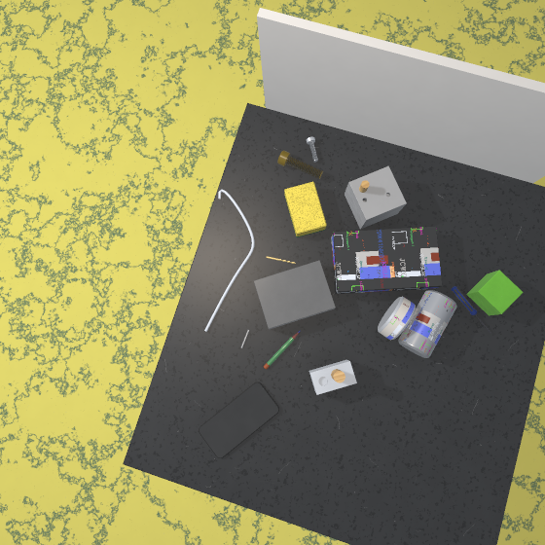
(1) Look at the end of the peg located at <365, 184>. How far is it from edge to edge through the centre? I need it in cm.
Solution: 1.6
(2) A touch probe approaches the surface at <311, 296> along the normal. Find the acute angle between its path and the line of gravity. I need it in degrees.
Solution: 0
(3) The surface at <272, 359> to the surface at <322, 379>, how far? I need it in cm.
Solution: 11.3
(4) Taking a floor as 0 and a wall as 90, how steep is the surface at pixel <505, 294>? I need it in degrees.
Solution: 0
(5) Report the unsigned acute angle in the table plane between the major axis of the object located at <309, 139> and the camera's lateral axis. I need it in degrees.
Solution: 77
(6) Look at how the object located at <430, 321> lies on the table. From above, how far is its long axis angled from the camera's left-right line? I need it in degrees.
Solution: 59
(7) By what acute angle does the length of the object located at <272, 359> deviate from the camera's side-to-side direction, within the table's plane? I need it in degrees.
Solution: 46
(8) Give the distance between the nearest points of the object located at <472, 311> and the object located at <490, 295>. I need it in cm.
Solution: 0.7
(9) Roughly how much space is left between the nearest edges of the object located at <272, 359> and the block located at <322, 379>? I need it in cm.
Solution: 6.4
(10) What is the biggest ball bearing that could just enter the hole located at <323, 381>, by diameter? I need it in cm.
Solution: 1.8
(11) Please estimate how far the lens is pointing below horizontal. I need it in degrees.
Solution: 82
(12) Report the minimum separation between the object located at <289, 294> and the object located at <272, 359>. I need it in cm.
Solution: 2.1
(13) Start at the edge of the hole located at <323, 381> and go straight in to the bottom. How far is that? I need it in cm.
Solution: 0.6
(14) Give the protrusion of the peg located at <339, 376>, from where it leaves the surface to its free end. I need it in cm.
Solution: 4.6
